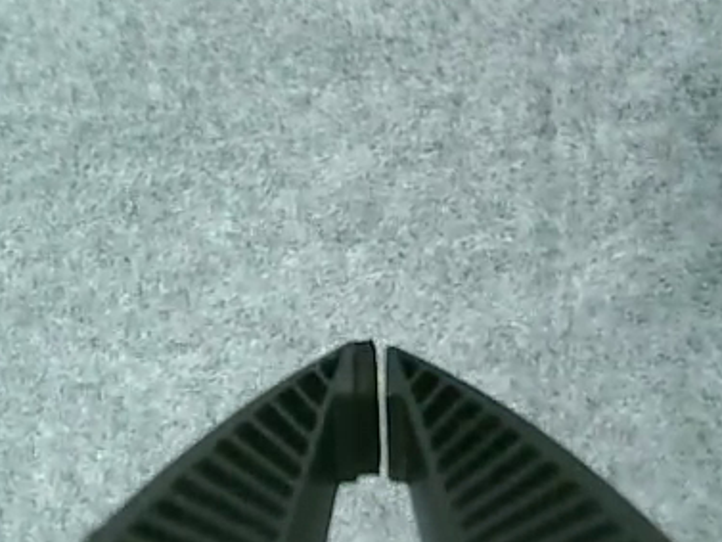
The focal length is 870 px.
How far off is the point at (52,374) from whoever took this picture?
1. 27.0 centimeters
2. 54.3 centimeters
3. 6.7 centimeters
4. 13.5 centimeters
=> 1
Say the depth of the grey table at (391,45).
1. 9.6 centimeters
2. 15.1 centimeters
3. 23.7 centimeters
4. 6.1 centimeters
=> 3
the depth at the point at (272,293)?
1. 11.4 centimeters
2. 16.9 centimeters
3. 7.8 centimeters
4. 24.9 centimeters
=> 4
